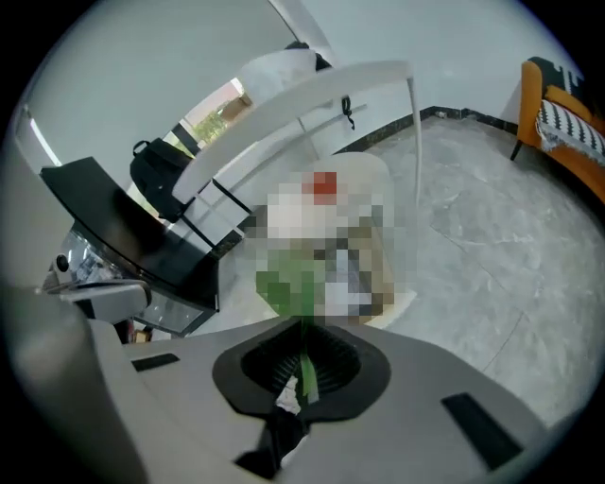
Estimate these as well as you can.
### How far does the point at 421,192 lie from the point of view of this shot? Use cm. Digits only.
49.1

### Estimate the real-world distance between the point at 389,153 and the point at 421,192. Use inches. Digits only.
17.0

